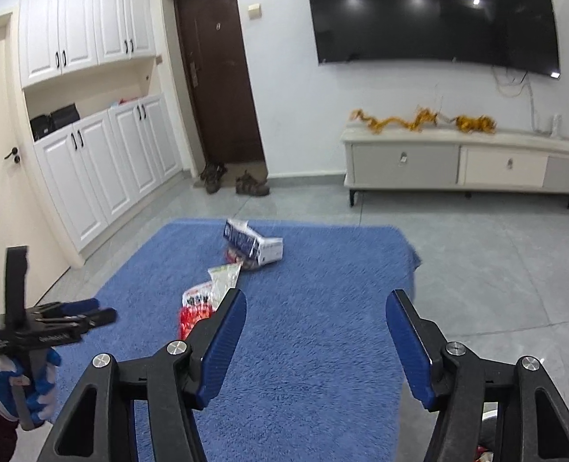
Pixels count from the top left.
the surface at <377, 186> z distance from camera ... 4.7 ft
the surface at <347, 89> z-depth ... 4.7 ft
estimated depth of the surface at <206, 140> ... 8.8 ft
range to the surface at <424, 13> ... 3.2 ft
front-most of the surface at <423, 225>, the surface at <191, 206> ... the surface at <423, 225>
the surface at <133, 397> distance from viewpoint ... 0.2 ft
